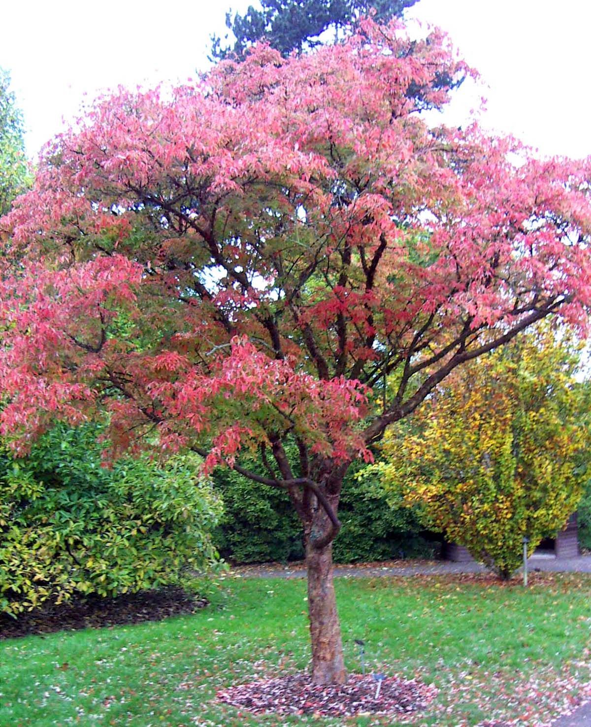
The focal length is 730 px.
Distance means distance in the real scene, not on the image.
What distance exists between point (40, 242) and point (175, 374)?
154cm

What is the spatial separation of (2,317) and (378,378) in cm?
362

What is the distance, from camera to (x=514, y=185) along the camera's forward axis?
6074mm

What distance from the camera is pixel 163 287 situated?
240 inches

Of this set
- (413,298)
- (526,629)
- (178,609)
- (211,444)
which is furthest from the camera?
(178,609)

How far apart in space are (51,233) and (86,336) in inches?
40.0

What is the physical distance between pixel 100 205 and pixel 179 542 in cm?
566

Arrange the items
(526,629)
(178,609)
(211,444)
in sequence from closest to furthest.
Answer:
(211,444) < (526,629) < (178,609)

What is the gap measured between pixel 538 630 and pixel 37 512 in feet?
20.6

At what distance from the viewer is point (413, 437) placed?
11.7 m

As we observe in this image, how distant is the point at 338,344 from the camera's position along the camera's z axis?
7.03 m

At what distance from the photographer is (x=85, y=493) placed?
9758 mm

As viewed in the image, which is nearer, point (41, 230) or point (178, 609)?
point (41, 230)

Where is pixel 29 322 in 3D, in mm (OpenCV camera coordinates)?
(-1834, -280, 5055)

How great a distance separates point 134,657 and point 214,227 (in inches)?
181

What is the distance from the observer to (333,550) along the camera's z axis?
15625 mm

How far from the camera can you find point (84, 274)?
5035 millimetres

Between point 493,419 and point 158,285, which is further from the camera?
point 493,419

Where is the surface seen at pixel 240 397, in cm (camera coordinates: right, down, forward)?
(-37, 23, 490)

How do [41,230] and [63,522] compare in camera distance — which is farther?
[63,522]

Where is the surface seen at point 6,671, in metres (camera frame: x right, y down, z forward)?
(-2.71, 2.88, 6.86)

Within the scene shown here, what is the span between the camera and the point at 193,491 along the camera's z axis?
10.2 metres

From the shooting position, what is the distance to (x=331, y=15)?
661 inches
